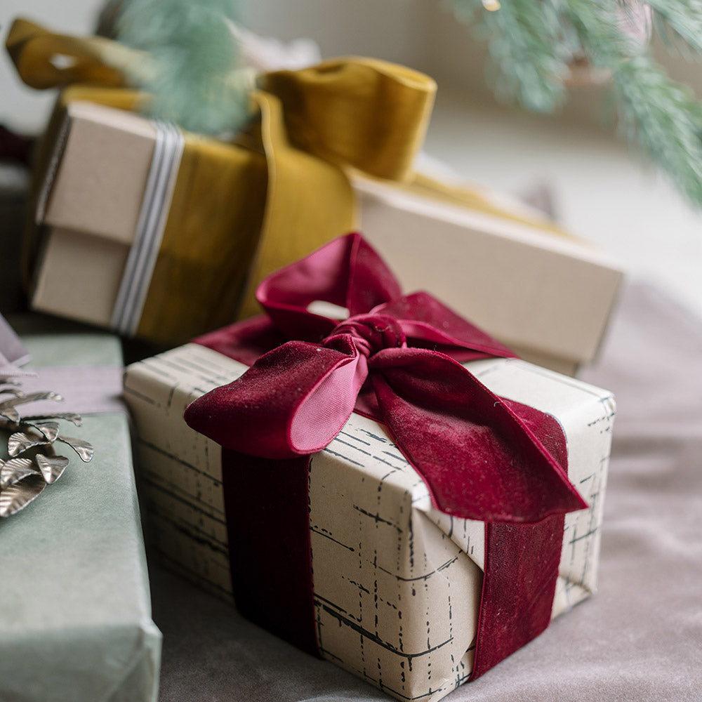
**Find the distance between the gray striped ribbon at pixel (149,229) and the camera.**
52 centimetres

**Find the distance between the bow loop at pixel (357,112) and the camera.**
53 centimetres

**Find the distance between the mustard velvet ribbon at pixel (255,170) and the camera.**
52 centimetres

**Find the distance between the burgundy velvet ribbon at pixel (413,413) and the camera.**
43 centimetres

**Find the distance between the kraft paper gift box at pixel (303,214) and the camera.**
52 centimetres

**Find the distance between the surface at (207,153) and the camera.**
51 centimetres

